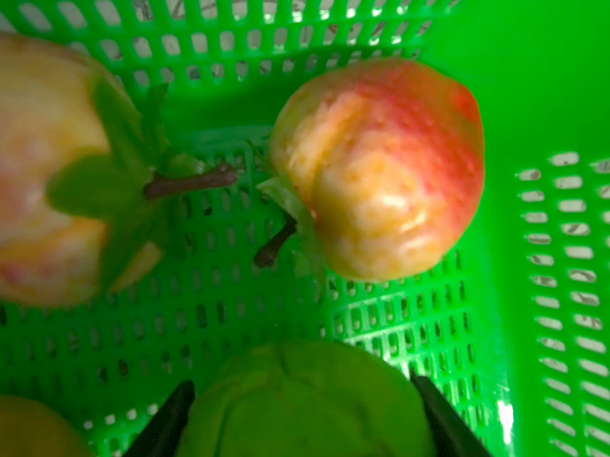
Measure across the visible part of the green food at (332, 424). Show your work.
Actual span: about 4.9 cm
Opposite edges: (188, 424), (427, 424)
Span in pixels = 427 - 188 = 239 px
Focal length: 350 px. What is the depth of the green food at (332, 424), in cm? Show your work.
Distance = focal length * actual span / span in pixels = 350 * 4.9 / 239 = 7.2 cm
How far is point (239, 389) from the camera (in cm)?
7.4
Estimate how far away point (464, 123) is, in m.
0.098
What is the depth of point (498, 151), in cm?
12.9
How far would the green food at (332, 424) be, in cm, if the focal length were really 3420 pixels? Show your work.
Distance = focal length * actual span / span in pixels = 3420 * 4.9 / 239 = 70.1 cm
